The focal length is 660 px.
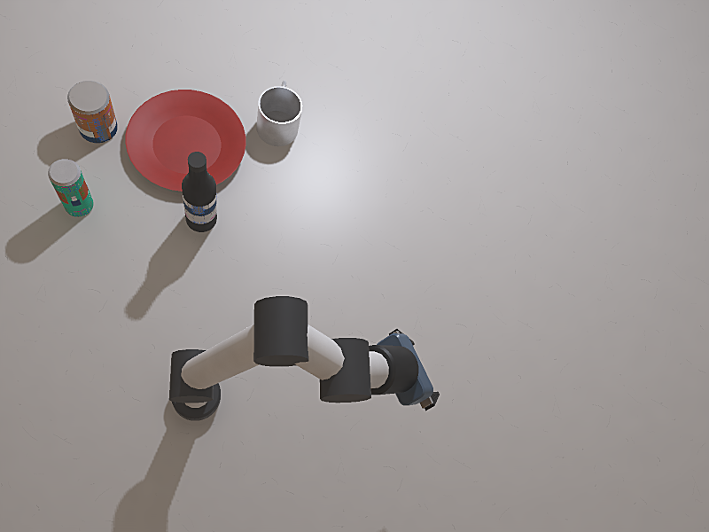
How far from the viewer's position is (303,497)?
115.0cm

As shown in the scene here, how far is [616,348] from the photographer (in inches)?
53.72

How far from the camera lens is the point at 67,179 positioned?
1.136m

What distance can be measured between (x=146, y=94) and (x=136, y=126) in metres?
0.093

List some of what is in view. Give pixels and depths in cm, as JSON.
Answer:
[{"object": "plate", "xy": [182, 134], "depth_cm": 135.1}, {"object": "bottle", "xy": [199, 194], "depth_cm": 115.1}, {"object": "can", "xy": [71, 187], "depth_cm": 114.6}]

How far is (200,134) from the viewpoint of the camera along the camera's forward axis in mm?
1359

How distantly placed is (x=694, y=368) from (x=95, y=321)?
1.198 m

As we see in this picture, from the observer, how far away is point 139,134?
1.323 m

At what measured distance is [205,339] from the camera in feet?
3.991

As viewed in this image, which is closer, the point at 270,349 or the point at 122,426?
the point at 270,349

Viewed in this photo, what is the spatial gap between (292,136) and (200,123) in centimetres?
19.2

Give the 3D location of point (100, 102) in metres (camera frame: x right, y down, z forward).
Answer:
(-0.471, -0.303, 1.226)

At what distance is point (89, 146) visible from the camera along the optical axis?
4.294 ft

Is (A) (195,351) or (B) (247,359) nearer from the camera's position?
(B) (247,359)

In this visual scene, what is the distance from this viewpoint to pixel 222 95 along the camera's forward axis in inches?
55.34

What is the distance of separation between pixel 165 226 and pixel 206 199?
0.522 feet

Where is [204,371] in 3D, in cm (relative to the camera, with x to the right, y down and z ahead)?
(-20.8, 14.7, 91.6)

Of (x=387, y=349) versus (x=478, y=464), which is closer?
(x=387, y=349)
